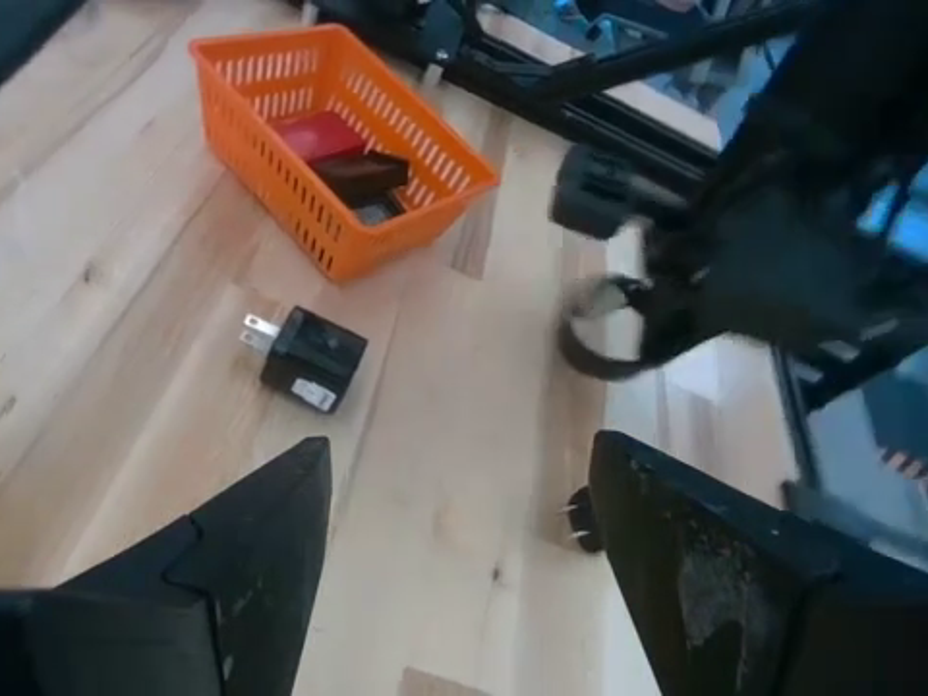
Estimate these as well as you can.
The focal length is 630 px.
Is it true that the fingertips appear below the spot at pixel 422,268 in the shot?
Yes
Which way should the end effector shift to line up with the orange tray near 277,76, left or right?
Left
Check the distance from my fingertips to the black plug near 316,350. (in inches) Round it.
7 in
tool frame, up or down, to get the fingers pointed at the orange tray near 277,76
Up
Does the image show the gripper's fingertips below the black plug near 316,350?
Yes
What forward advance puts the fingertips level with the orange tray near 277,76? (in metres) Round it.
0.32 m
